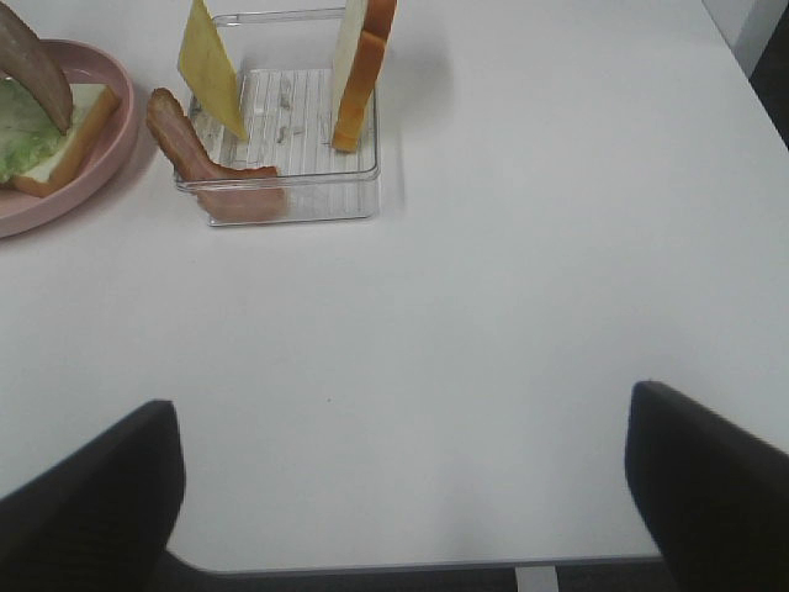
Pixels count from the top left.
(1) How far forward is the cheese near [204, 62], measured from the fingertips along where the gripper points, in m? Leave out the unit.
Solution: 0.383
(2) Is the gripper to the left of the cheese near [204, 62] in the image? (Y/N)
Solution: N.
